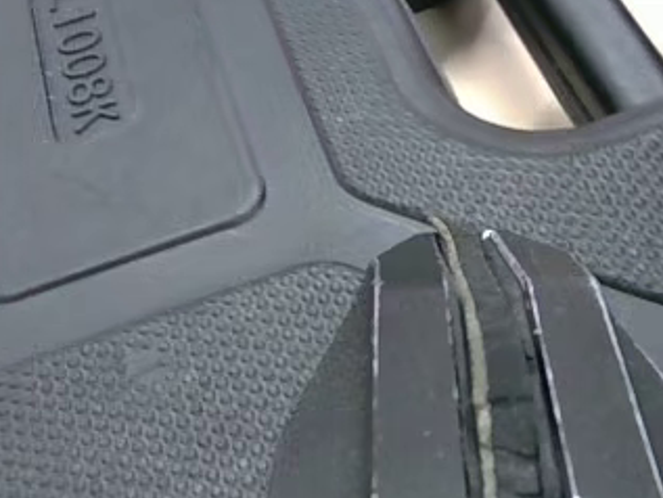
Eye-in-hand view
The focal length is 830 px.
**Work out how far the surface at (471,157) is from the camera's viewpoint. I need it in inches.**
4.4

**which is nearer, the surface at (201,379) or the surface at (484,411)**
surface at (484,411)

**The surface at (67,157) or the surface at (162,398): which one is farther away from the camera?**
surface at (67,157)

**Any idea how far the surface at (511,252) is from the surface at (471,157), in inches?**
1.4

**What's the z-distance of the surface at (170,492) from the camera, in inches?**
3.7

**need distance the surface at (170,492) to the surface at (201,379)
I need it in inches.**
0.6

**distance camera the surface at (511,252)
I need it in inches.**
3.2

